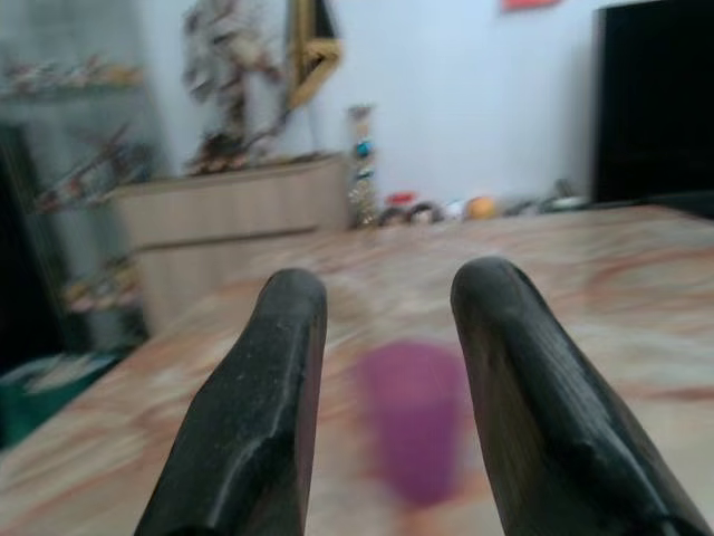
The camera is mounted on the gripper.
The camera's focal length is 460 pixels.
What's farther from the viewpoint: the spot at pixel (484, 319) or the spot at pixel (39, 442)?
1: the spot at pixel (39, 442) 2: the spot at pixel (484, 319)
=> 1
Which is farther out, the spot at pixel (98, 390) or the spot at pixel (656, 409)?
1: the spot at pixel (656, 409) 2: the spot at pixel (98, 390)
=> 2
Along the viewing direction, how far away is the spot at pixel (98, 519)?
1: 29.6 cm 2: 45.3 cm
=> 1
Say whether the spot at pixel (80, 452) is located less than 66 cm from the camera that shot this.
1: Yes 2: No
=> 1
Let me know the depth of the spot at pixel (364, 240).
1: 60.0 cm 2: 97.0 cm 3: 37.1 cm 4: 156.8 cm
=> 2
